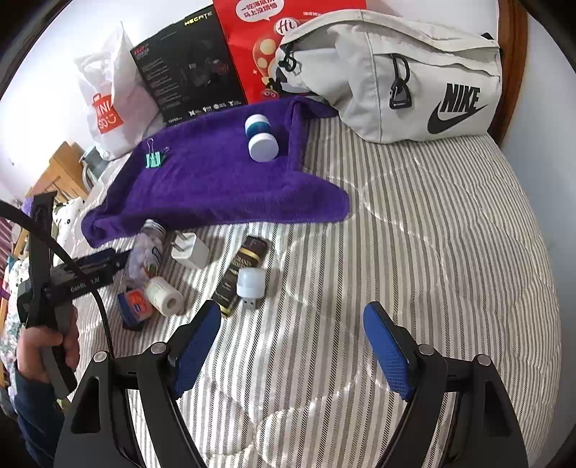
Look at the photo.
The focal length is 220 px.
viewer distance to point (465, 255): 16.9cm.
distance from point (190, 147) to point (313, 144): 21.7cm.
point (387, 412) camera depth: 12.3cm.
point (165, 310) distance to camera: 17.7cm.
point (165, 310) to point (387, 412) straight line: 21.1cm.
